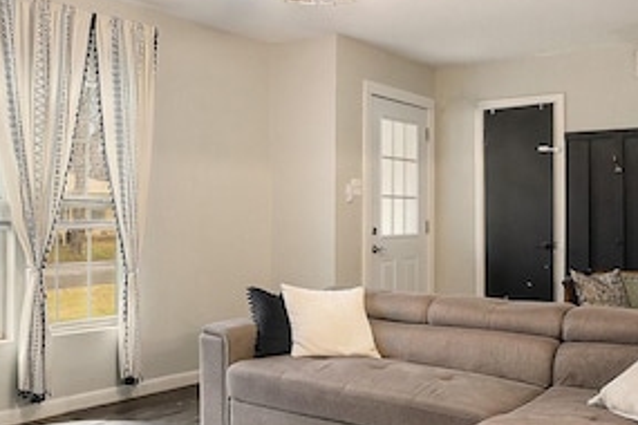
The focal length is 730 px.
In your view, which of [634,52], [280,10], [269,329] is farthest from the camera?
[634,52]

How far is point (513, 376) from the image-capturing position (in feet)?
11.7

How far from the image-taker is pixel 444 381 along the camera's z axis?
3.37 m

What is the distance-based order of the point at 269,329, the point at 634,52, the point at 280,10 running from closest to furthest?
1. the point at 269,329
2. the point at 280,10
3. the point at 634,52

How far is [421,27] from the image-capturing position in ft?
17.5

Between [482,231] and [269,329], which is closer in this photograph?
[269,329]

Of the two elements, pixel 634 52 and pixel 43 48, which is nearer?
pixel 43 48

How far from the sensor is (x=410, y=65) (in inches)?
252

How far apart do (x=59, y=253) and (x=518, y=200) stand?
3.85 meters

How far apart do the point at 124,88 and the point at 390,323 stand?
2.22 m

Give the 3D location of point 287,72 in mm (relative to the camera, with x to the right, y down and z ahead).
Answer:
(-256, -1116, 5740)

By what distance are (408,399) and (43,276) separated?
2248 mm

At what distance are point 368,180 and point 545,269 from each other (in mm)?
1729

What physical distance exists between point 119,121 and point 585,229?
150 inches

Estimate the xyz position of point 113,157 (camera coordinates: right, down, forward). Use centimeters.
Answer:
(-130, -35, 450)

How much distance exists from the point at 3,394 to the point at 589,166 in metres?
4.66

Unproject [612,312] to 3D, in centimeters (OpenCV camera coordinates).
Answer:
(140, 47, 358)

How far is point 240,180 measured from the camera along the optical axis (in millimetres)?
5573

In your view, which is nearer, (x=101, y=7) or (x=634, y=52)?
(x=101, y=7)

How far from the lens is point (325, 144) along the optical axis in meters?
5.52

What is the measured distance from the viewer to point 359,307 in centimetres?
409

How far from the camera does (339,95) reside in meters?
5.51

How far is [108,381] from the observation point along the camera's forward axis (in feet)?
15.3
